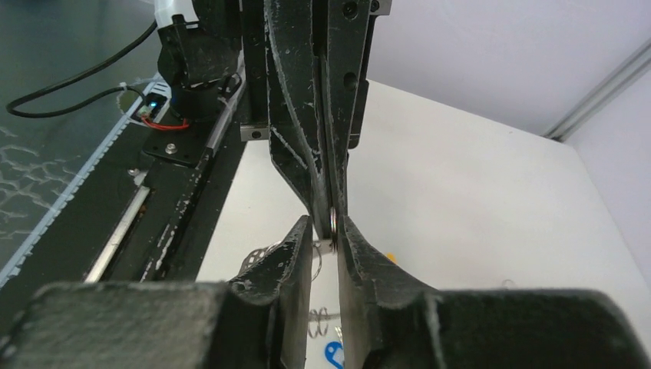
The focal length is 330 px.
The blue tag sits 256 millimetres from the gripper's fingertips.
